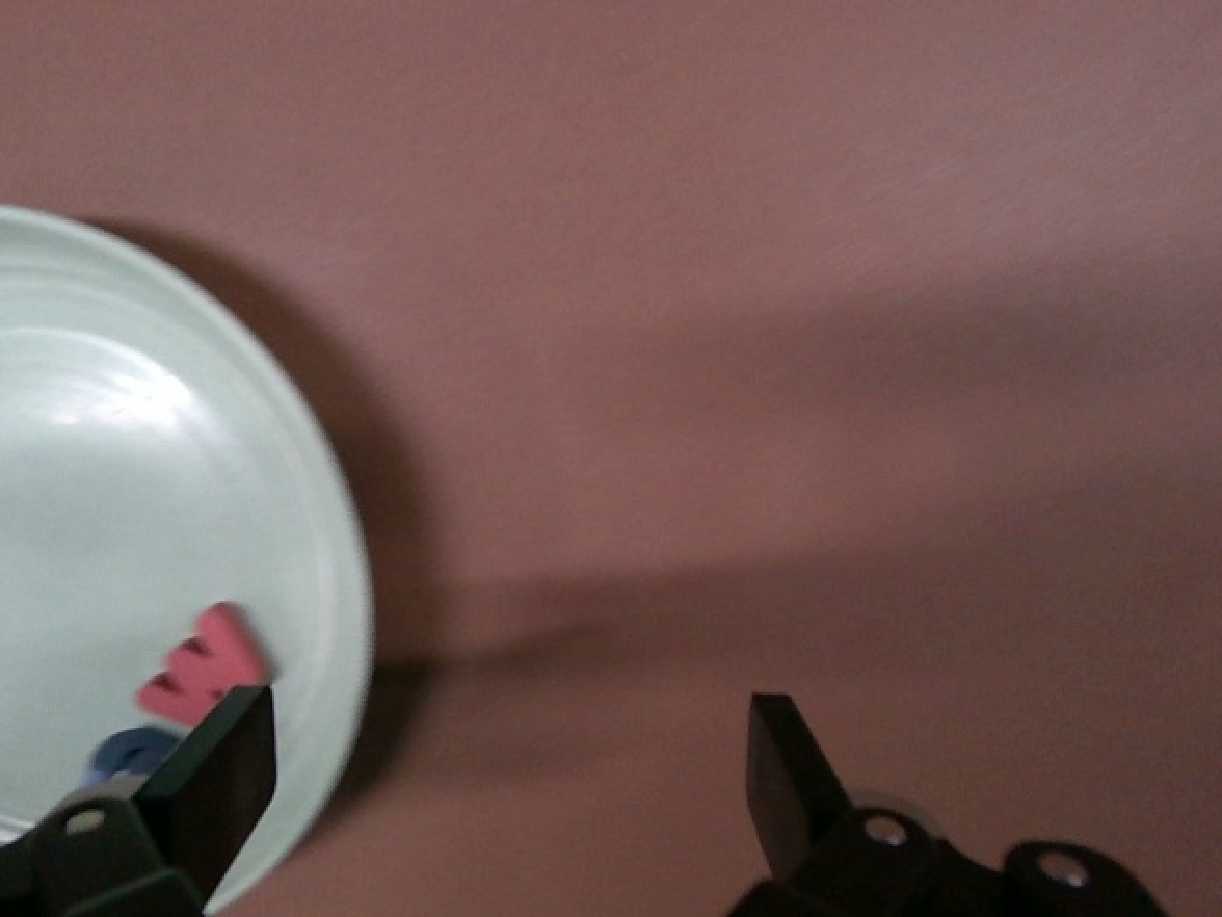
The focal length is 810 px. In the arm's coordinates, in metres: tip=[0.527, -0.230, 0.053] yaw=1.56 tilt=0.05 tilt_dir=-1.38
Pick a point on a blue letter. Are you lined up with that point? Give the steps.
Blue letter: pixel (127, 755)
Spot straight below the gripper: (537, 628)
Error right in the picture ≈ -0.116 m
Error up in the picture ≈ -0.034 m
Picture right, in the arm's axes = (cos(yaw), sin(yaw)) = (cos(1.56), sin(1.56)) = (0.011, 1.000)
Picture up, in the arm's axes = (-sin(yaw), cos(yaw)) = (-1.000, 0.011)
Move = error right * picture right + error up * picture up = -0.116 * (0.011, 1.000) + (-0.034) * (-1.000, 0.011) = (0.033, -0.116) m
Goal = tip + move = (0.527, -0.230) + (0.033, -0.116) = (0.560, -0.346) m
Length of the move = sqrt(0.033^2 + (-0.116)^2) = 0.121 m
Lined up (within 0.02 m)? 0.121 >= 0.02, so no
